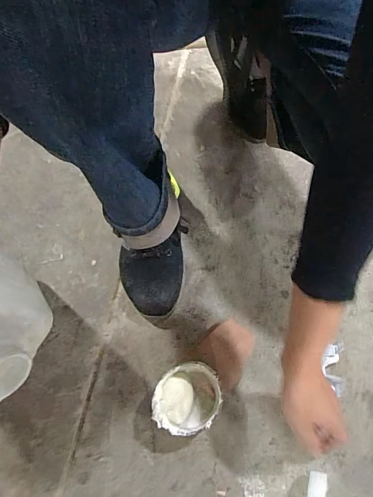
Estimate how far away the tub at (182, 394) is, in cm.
44.4
